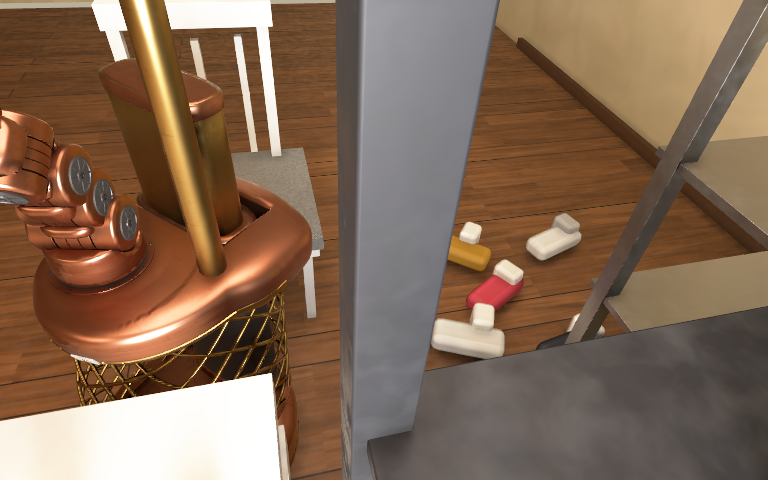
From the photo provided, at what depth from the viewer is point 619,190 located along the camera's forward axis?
2.67 metres

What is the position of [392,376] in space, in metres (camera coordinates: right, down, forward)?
(0.004, 0.071, 0.251)

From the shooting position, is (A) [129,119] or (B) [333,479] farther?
(B) [333,479]

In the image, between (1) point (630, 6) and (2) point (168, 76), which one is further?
(1) point (630, 6)

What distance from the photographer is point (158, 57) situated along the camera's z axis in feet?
2.02

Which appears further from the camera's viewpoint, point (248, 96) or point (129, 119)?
point (248, 96)

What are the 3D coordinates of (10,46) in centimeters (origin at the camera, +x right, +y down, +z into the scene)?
(-283.4, -146.8, 364.0)

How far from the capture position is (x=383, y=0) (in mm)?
124

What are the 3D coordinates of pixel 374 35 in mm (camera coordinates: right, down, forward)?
(-3, -55, 129)

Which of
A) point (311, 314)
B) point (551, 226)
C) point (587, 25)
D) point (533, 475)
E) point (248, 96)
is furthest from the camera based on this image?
point (587, 25)

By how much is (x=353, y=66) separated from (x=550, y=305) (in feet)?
6.68

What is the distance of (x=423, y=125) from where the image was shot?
0.500 ft

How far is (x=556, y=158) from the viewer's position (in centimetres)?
288.2

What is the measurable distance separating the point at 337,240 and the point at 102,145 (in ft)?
5.10

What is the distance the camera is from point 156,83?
0.64m

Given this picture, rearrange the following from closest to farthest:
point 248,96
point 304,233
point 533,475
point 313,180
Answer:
point 533,475 < point 304,233 < point 248,96 < point 313,180

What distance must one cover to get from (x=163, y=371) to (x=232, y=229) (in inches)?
28.62

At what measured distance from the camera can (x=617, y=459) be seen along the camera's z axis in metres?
0.29

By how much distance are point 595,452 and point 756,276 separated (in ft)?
5.03

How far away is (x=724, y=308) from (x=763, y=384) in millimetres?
1232

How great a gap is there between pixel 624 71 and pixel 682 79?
466 mm

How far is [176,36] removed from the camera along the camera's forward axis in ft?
13.00

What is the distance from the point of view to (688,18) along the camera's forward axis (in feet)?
8.39
